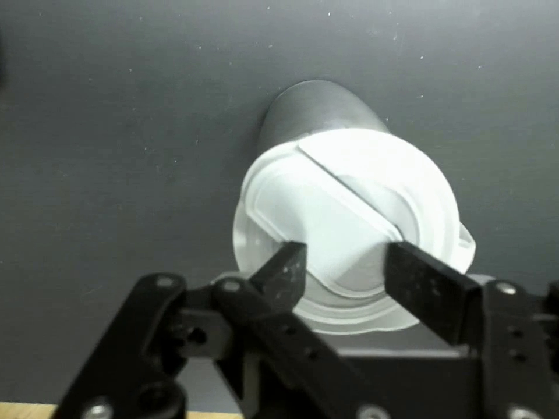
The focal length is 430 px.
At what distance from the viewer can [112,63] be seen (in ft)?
1.228

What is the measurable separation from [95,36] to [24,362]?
0.379 m

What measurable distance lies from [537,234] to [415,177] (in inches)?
13.11

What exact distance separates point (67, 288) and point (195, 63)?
0.277 meters

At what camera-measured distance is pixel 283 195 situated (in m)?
0.163

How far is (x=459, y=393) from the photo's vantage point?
0.086 metres

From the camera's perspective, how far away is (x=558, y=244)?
1.398 feet

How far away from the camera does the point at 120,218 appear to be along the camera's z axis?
16.80 inches

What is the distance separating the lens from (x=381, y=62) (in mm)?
370

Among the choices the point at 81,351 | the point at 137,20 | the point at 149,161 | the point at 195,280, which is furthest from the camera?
the point at 81,351

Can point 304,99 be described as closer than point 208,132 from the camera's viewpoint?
Yes

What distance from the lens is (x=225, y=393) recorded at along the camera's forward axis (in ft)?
1.655

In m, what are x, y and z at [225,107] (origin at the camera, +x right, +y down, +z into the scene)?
(-0.049, -0.092, 0.386)

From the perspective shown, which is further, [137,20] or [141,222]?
[141,222]

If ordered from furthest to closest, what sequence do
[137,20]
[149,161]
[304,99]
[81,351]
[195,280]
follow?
[81,351] > [195,280] > [149,161] > [137,20] > [304,99]

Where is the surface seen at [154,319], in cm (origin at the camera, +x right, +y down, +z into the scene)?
(-3.0, 2.7, 10.3)

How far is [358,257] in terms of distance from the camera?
0.165 meters

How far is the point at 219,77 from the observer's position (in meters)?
0.377

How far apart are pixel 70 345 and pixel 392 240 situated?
451mm

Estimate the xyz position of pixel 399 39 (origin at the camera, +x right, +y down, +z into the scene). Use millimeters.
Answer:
(100, -143, 363)

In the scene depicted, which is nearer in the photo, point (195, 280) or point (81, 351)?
point (195, 280)

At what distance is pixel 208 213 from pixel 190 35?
0.538ft

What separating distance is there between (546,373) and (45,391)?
0.572 m
